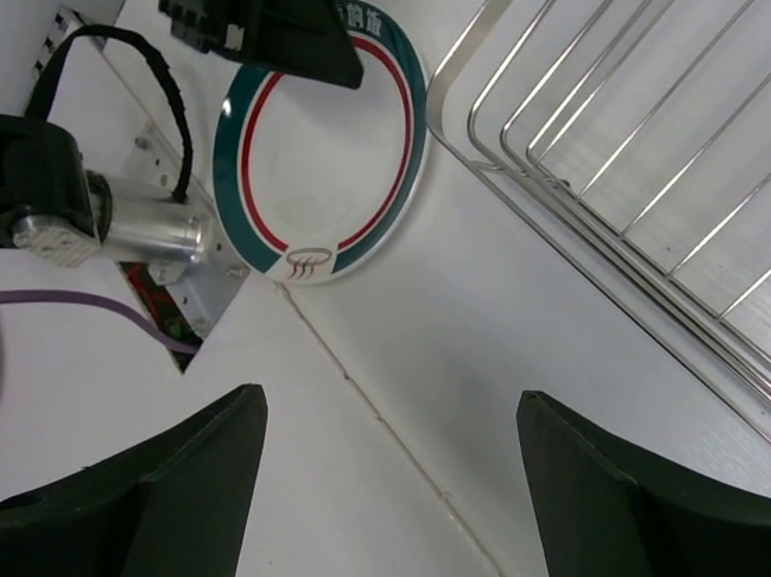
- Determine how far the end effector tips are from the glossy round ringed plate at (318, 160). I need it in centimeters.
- 29.2 cm
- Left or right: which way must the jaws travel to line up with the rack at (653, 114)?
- Right
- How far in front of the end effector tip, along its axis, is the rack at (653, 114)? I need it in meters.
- 0.186 m
